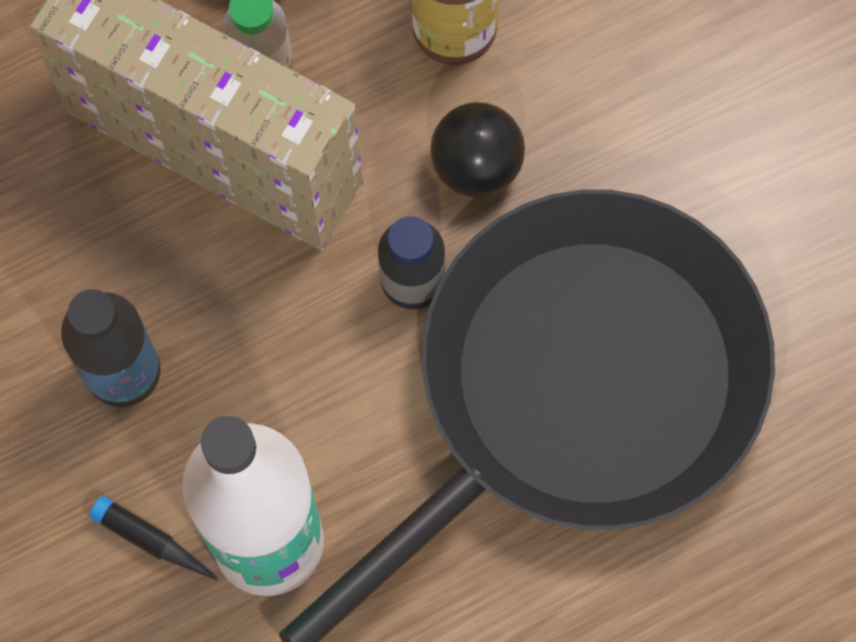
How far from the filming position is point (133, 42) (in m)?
1.501

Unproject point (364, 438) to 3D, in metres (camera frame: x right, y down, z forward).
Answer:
(-0.044, 0.081, 1.589)

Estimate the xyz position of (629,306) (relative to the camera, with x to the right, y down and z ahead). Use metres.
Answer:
(0.141, -0.010, 1.610)

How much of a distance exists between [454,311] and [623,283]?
0.406 ft

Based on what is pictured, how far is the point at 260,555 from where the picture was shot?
1414 millimetres

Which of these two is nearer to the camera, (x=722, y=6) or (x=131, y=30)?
(x=131, y=30)

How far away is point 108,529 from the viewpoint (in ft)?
5.129

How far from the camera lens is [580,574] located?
5.124 feet

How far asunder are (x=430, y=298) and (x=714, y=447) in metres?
0.222

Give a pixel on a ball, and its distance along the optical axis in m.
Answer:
(477, 149), 1.578 m

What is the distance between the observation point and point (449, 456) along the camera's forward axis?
1.585 metres

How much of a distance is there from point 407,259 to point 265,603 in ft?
0.830

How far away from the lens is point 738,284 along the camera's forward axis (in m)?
1.579

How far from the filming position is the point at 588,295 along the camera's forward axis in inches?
63.47

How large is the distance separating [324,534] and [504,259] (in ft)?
0.753

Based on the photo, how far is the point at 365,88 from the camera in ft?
5.449
